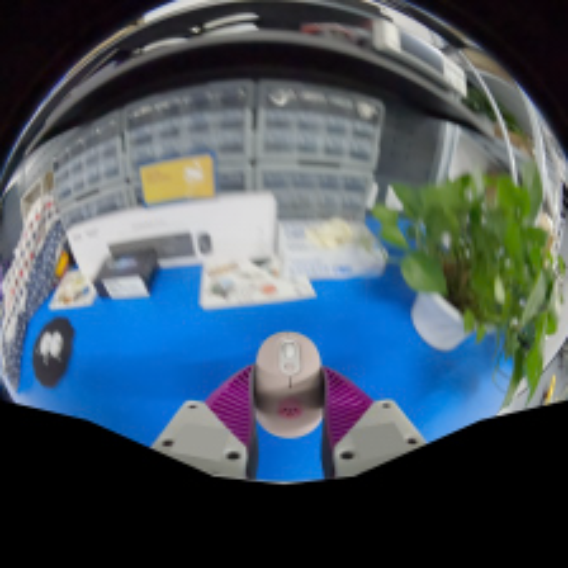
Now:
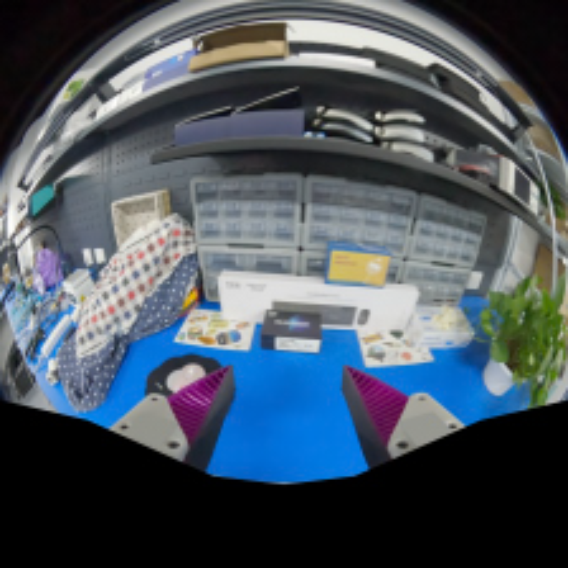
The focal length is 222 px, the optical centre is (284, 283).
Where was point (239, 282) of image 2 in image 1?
[80, 233]
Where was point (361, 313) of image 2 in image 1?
[199, 238]
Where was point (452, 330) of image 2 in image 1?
[343, 250]
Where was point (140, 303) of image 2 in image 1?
[26, 278]
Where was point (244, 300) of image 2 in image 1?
[88, 251]
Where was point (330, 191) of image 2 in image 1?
[146, 111]
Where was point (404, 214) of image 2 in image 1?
[237, 107]
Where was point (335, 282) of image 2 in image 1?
[155, 205]
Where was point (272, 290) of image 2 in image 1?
[104, 232]
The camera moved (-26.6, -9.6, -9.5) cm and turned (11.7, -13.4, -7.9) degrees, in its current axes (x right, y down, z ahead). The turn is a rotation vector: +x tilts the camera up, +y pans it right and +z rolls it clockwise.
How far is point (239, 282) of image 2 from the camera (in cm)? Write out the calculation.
Match in image 1: (80, 233)
Lens distortion: too large to triangulate
Depth ≈ 55.8 cm
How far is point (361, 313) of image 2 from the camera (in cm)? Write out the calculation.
Match in image 1: (199, 238)
Lens distortion: too large to triangulate
Depth ≈ 56.5 cm
